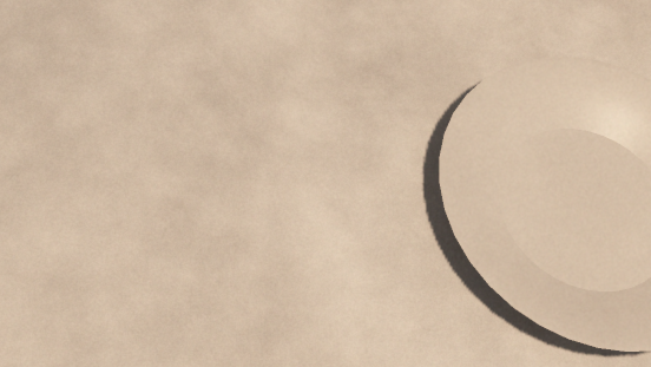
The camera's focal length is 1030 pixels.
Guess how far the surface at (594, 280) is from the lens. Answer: 547 millimeters from the camera.
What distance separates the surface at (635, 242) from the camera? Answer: The depth is 563 millimeters.
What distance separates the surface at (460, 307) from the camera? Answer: That's 530 millimeters.
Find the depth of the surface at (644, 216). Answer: It's 572 millimeters away.
